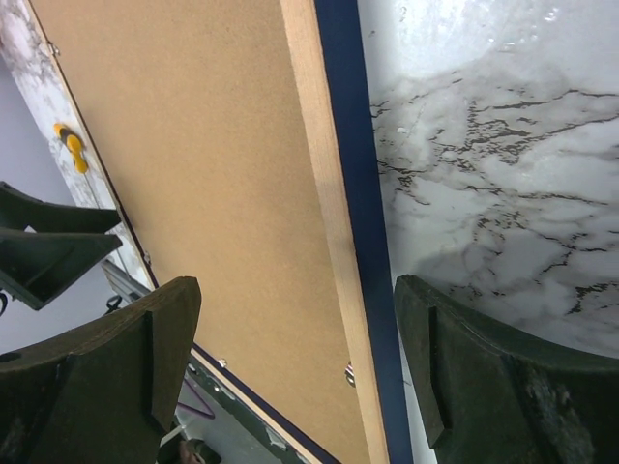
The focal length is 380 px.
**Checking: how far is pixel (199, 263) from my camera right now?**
0.290 m from the camera.

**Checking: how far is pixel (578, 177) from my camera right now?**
0.095 m from the camera.

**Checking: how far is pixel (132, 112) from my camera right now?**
0.257 m from the camera.

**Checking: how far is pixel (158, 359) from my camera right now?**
0.106 m from the camera.

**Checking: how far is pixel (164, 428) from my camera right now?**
0.111 m from the camera.

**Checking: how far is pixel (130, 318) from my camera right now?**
0.097 m from the camera.

